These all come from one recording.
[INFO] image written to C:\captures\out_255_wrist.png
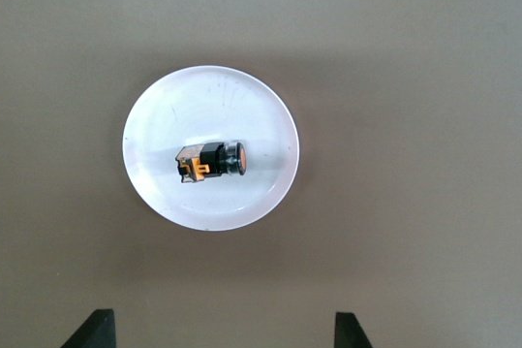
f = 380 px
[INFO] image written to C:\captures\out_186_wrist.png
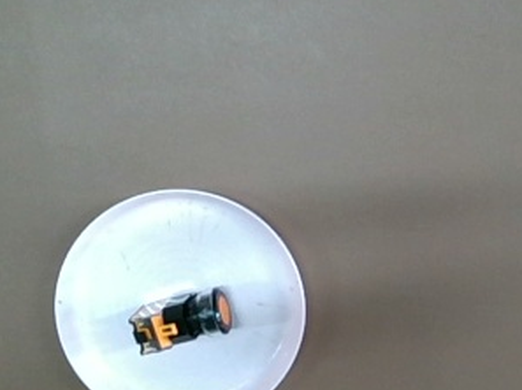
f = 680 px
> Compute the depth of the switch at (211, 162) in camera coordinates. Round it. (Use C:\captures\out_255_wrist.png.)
The depth is 37 centimeters.
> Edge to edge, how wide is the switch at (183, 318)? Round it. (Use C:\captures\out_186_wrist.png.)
I'd estimate 3 centimeters.
